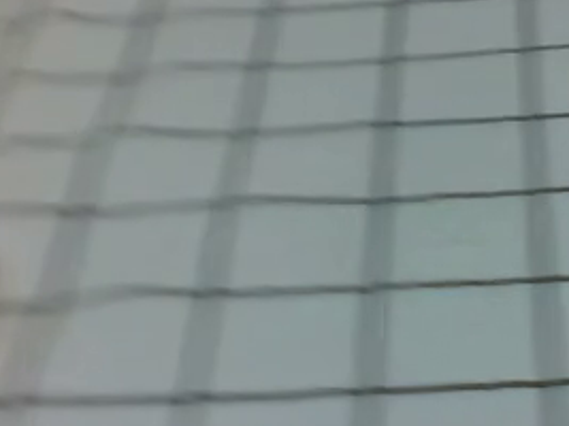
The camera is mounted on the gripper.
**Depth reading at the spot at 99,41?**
48.2 centimetres

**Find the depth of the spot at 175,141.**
43.0 centimetres

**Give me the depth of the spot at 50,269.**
39.0 centimetres

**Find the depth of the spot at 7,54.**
48.4 centimetres

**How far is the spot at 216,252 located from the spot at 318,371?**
6.1 centimetres

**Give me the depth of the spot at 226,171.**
41.4 centimetres

